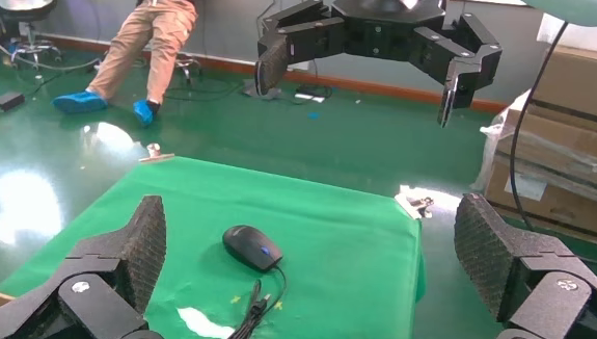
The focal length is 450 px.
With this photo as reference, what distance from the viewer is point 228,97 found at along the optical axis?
320.5 centimetres

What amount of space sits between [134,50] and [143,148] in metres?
0.83

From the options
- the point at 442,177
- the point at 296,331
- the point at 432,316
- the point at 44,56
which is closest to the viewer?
the point at 296,331

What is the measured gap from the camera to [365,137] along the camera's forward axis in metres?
2.81

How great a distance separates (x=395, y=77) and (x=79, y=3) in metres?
2.67

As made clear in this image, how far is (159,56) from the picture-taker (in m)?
2.86

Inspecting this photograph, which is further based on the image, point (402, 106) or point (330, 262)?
point (402, 106)

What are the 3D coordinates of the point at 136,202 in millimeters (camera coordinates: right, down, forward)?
(-300, 61, 825)

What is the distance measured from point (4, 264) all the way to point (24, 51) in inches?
98.51

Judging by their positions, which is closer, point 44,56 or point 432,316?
point 432,316

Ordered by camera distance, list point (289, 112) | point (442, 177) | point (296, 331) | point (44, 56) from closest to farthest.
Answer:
1. point (296, 331)
2. point (442, 177)
3. point (289, 112)
4. point (44, 56)

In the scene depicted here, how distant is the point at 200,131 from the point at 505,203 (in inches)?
68.37

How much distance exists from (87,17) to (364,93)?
2420 mm

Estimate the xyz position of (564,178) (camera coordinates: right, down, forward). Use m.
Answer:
(1.099, 0.038, 1.896)

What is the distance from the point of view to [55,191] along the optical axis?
7.189ft

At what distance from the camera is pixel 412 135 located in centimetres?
285.1

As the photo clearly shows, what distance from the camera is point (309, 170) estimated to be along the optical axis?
2.46 meters

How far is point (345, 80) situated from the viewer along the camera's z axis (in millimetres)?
3425

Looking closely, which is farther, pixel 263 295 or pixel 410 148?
pixel 410 148

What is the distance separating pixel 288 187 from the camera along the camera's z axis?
0.89 metres

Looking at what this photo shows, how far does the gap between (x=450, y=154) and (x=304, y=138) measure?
0.86 metres

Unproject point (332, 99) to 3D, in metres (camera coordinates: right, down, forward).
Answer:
(0.242, -0.499, 3.265)

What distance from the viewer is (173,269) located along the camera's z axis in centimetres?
68.8
